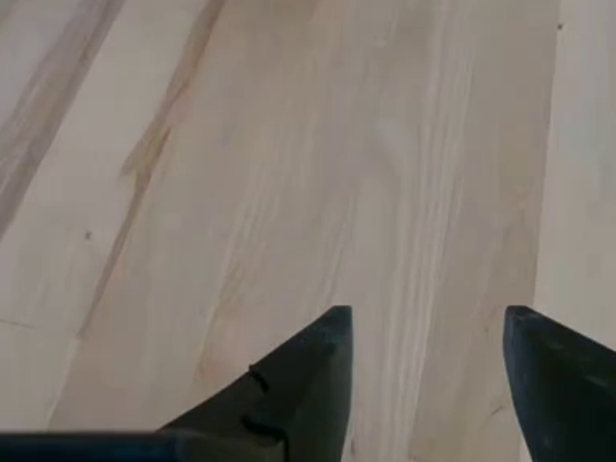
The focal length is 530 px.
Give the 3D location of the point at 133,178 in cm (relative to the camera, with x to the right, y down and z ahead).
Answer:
(-7.8, -2.4, 24.8)

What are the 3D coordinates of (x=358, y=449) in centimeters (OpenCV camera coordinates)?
(2.1, 8.9, 20.9)

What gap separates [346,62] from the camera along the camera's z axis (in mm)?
279

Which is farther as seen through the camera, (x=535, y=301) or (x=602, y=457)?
(x=535, y=301)

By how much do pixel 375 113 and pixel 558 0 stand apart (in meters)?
0.148

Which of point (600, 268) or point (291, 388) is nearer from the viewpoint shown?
point (291, 388)

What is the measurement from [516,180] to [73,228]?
8.22 inches

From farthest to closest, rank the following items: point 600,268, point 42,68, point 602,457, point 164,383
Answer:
point 42,68 > point 600,268 > point 164,383 > point 602,457

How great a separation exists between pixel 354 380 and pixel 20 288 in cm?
14.2

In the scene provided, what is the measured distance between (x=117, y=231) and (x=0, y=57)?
0.107 meters

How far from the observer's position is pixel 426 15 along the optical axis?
0.963 ft

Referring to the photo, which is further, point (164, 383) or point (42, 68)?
point (42, 68)

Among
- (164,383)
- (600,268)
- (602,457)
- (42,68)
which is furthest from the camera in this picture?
(42,68)

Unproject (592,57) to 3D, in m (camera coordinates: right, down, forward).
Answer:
(0.168, -0.103, 0.290)

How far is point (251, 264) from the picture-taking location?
0.236 metres

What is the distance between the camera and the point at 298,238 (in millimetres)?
241

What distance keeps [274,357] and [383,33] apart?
248 millimetres

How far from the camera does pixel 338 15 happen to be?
29.0 centimetres

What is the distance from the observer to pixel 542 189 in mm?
257

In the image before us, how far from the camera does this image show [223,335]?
0.735 ft

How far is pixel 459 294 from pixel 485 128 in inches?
3.68

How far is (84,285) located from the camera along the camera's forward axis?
0.753ft

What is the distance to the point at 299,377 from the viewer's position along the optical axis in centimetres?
7.3
